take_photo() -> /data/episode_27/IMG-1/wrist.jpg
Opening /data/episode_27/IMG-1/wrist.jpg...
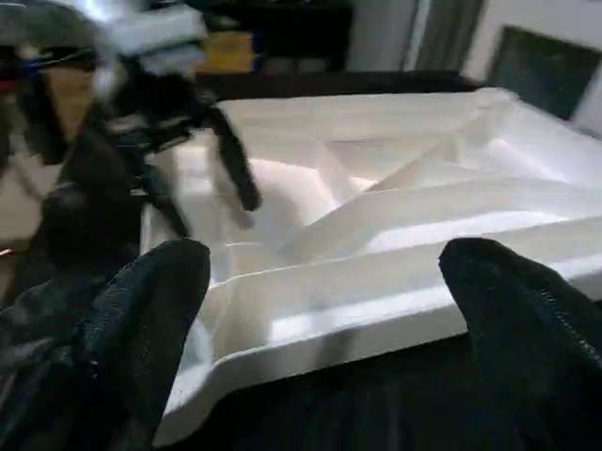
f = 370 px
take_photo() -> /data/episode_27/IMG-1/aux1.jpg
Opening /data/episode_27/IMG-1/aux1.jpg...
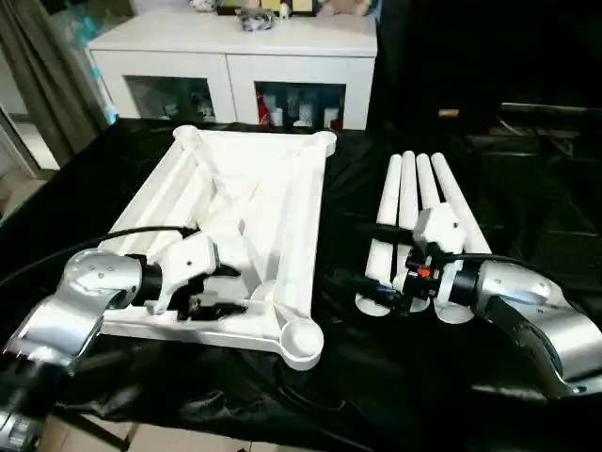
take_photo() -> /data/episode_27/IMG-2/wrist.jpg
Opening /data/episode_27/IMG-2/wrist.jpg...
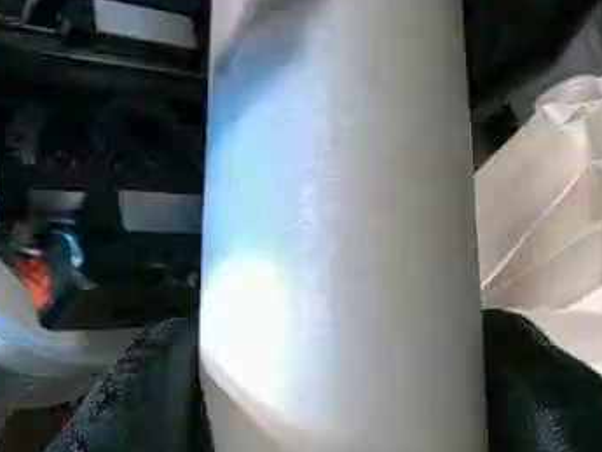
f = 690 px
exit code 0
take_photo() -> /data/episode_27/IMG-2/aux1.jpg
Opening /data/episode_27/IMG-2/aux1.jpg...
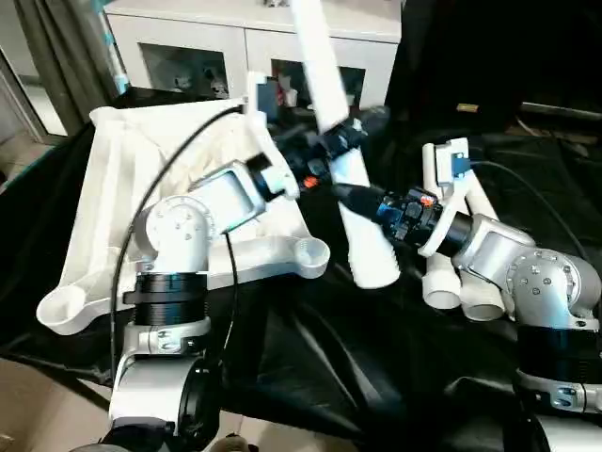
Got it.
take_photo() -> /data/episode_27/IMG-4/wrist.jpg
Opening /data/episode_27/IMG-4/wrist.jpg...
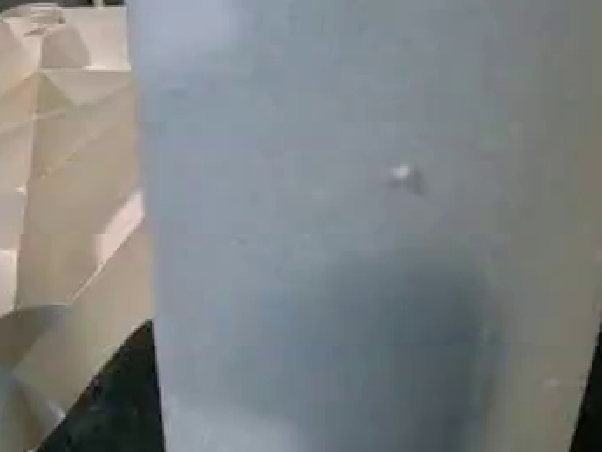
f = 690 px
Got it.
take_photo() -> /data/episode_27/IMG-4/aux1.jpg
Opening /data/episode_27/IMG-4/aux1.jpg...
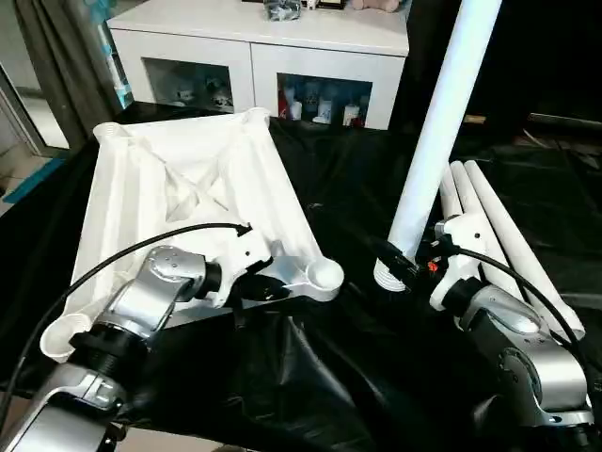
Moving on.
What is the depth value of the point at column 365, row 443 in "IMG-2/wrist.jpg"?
From the lens, the point at column 365, row 443 in "IMG-2/wrist.jpg" is about 7.9 cm away.
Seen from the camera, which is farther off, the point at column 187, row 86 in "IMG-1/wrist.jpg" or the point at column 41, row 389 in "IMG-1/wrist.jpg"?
Between the point at column 187, row 86 in "IMG-1/wrist.jpg" and the point at column 41, row 389 in "IMG-1/wrist.jpg", the greater distance from the camera belongs to the point at column 187, row 86 in "IMG-1/wrist.jpg".
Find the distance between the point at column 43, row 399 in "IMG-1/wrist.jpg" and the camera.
The estimated depth of the point at column 43, row 399 in "IMG-1/wrist.jpg" from the camera is 5.6 cm.
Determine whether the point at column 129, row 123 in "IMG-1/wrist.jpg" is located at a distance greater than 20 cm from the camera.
yes
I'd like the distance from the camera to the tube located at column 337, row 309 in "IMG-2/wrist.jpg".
The range from the camera to the tube located at column 337, row 309 in "IMG-2/wrist.jpg" is 8.4 cm.
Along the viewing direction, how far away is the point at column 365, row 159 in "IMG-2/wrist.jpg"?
The distance from the camera to the point at column 365, row 159 in "IMG-2/wrist.jpg" is 9.2 cm.
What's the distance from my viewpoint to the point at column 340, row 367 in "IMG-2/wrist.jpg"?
The point at column 340, row 367 in "IMG-2/wrist.jpg" appears at a camera distance of 8.1 cm.
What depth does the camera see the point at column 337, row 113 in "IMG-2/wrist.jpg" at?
Relative to the camera, the point at column 337, row 113 in "IMG-2/wrist.jpg" sits at a depth of 9.4 cm.
